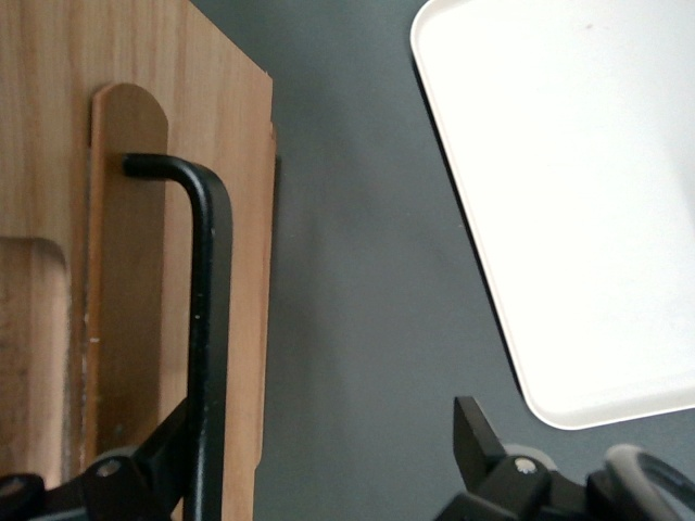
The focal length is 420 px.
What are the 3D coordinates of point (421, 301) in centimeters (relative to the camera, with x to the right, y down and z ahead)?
(6.3, 3.7, 38.2)

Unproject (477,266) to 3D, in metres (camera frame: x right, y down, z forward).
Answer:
(0.110, 0.005, 0.369)

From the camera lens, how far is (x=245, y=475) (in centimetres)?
24.3

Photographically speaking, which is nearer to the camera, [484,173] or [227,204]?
[227,204]

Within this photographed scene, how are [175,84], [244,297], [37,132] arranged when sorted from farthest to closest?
[244,297] > [175,84] > [37,132]

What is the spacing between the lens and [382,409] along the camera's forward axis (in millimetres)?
398

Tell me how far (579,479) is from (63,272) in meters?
0.41

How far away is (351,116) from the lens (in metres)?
0.39

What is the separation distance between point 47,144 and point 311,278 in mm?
301

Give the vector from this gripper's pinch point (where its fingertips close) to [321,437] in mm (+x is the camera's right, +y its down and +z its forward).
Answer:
(-21, 123, 260)

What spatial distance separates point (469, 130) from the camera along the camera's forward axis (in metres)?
0.36

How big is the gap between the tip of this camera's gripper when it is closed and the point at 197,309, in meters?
0.06

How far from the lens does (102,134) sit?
127mm

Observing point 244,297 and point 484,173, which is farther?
point 484,173

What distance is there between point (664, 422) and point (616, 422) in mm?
35

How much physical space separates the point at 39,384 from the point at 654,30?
44.2 centimetres

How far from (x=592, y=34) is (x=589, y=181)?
0.12 meters

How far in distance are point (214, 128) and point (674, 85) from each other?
1.146ft

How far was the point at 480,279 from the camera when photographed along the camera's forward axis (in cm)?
36.9

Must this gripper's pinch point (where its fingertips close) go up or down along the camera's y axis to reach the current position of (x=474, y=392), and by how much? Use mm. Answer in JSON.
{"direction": "down", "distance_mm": 65}

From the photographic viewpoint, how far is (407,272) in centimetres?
38.4

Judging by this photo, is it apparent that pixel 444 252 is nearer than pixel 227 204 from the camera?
No

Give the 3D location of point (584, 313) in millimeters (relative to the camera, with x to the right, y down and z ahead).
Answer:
(195, 44, 349)

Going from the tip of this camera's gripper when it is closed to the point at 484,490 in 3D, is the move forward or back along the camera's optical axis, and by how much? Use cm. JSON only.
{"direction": "back", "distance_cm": 6.8}

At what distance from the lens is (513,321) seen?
1.190 ft

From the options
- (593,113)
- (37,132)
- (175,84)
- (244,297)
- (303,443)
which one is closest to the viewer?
(37,132)

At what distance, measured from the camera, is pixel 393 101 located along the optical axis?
1.239 ft
